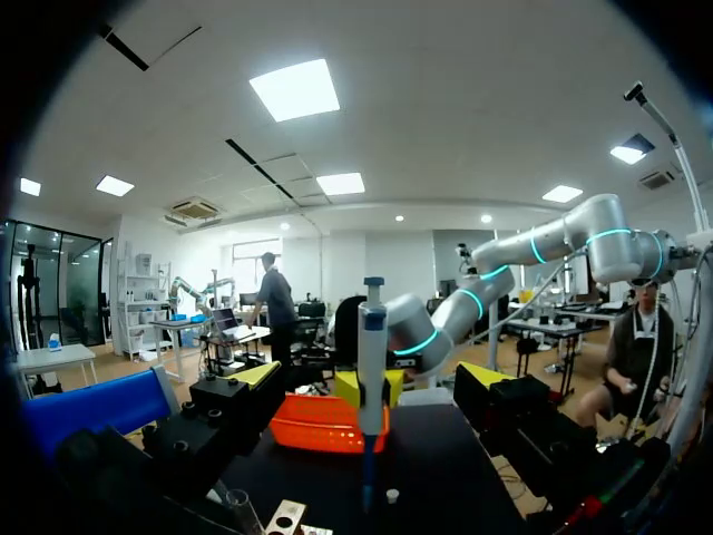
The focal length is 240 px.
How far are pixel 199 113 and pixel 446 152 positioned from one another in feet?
8.44

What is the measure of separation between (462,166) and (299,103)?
213.3 centimetres

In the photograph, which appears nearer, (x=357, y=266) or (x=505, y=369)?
(x=505, y=369)

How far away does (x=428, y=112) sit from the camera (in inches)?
65.93

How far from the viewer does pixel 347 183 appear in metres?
3.09

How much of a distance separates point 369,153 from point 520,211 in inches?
128.95

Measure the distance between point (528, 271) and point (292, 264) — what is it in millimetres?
5926

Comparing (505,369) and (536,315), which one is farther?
(536,315)

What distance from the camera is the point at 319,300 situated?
515.6 centimetres

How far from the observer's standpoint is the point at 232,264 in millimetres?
5609

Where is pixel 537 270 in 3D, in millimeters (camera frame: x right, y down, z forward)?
(4431, -225, 5036)

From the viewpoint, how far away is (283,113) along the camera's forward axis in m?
1.52

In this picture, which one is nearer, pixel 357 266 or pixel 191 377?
pixel 191 377

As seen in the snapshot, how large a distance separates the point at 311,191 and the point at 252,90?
2.11 metres

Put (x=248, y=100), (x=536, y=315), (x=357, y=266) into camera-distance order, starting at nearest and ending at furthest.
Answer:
(x=248, y=100), (x=536, y=315), (x=357, y=266)

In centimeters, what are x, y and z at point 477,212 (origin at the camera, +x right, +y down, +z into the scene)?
(208.6, -126.8, 404.8)

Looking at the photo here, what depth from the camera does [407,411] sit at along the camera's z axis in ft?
2.10

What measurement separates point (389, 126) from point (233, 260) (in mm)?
5413

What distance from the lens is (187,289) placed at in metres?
2.14

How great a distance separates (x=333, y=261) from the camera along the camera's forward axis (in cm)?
531.9

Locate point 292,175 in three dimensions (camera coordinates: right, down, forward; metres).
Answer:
(-0.979, -1.344, 2.761)

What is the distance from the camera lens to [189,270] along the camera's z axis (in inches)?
169.82

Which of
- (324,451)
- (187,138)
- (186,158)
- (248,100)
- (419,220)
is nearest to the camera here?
(324,451)
